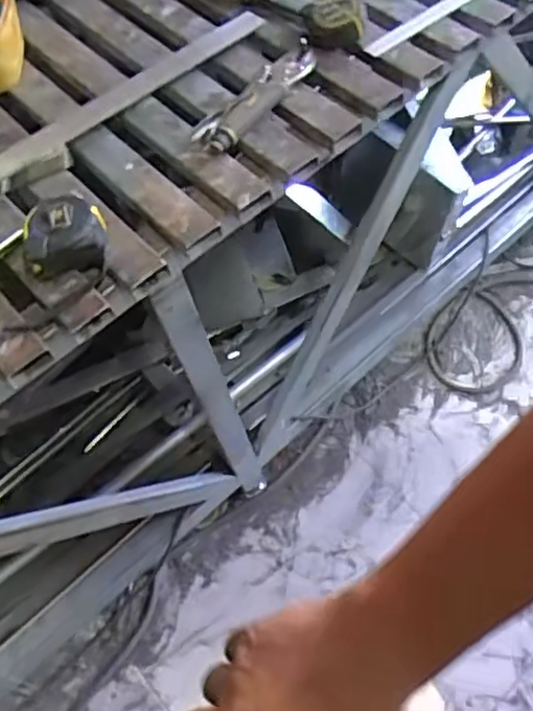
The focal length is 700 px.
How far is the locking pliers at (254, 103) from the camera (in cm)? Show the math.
Opposite edges: (202, 146), (312, 49)
Real span across the line of sight ≈ 18.9 cm
Span in the image = sqrt((312 - 202)^2 + (146 - 49)^2) = 147 px
Depth = focal length * real span / span in the image = 700 * 18.9 / 147 = 90.0 cm
